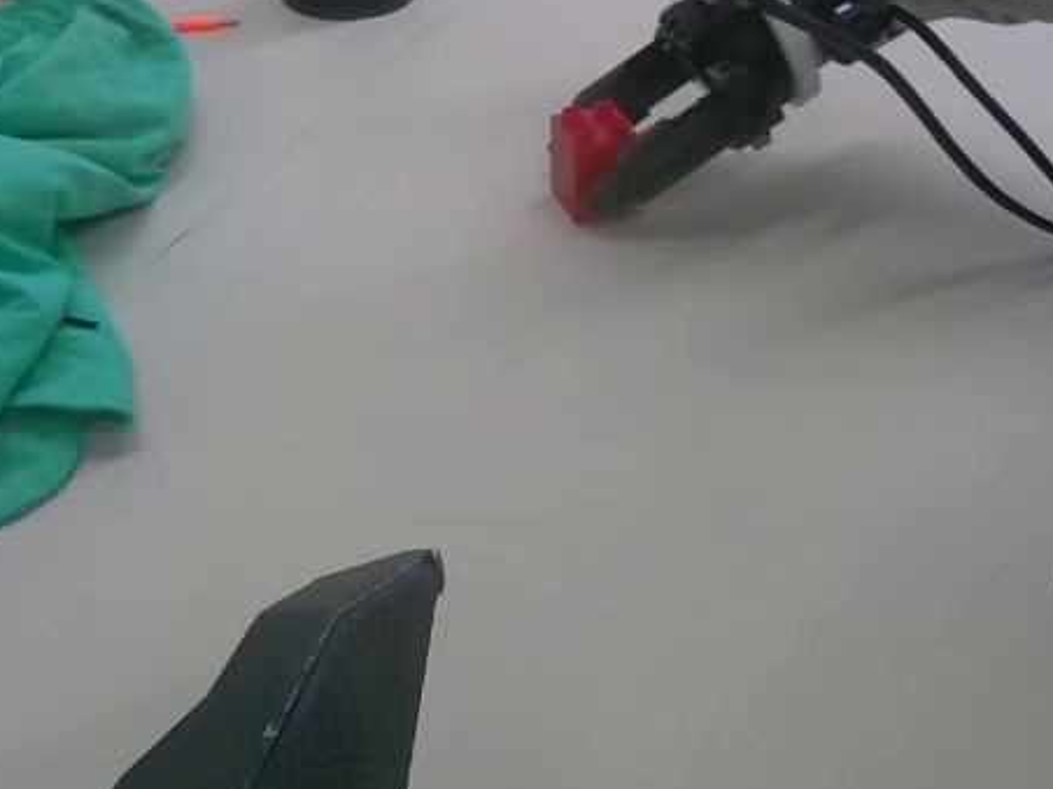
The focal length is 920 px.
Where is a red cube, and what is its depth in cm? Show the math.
Location: (590, 154)
Edges: (556, 199), (606, 101)
Span in the image = sqrt((606 - 556)^2 + (199 - 101)^2) = 110 px
Real span: about 4.7 cm
Depth = focal length * real span / span in the image = 920 * 4.7 / 110 = 39.3 cm
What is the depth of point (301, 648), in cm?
7.2
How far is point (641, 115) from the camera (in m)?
0.400
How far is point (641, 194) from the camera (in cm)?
39.5
